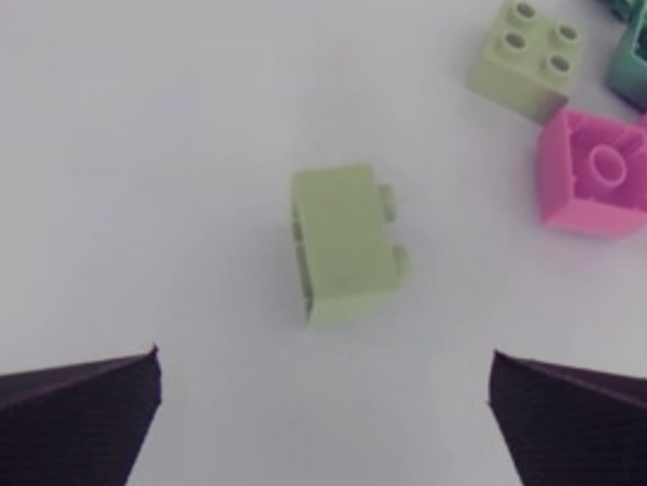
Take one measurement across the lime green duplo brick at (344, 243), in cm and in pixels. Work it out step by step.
True size ≈ 2.0 cm
Edge pixels: (296, 250), (387, 238)
Apparent size = √((387 − 296)² + (250 − 238)²) = 92 px
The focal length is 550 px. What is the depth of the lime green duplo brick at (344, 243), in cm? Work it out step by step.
Depth = focal length × true size / apparent size = 550 × 2.0 / 92 = 12.0 cm
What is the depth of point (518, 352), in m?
0.15
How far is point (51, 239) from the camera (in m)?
0.14
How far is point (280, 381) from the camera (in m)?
0.14
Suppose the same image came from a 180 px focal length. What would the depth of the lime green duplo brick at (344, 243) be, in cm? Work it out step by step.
Depth = focal length × true size / apparent size = 180 × 2.0 / 92 = 3.9 cm
